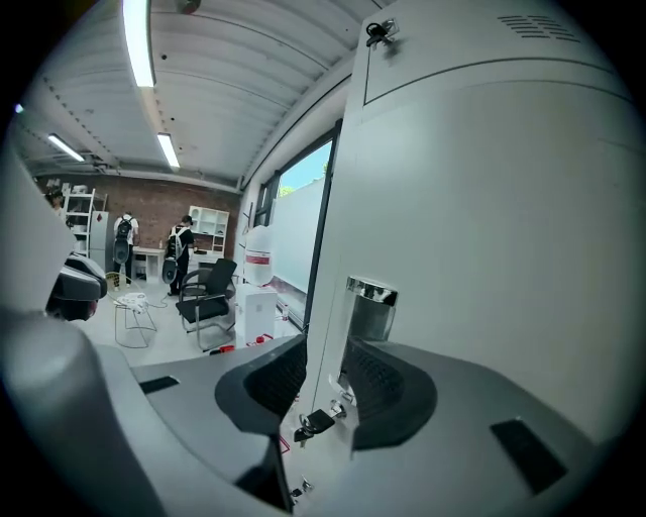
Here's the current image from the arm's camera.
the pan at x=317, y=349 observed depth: No pan in view
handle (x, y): x=369, y=305
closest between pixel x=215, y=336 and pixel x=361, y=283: Pixel x=361, y=283
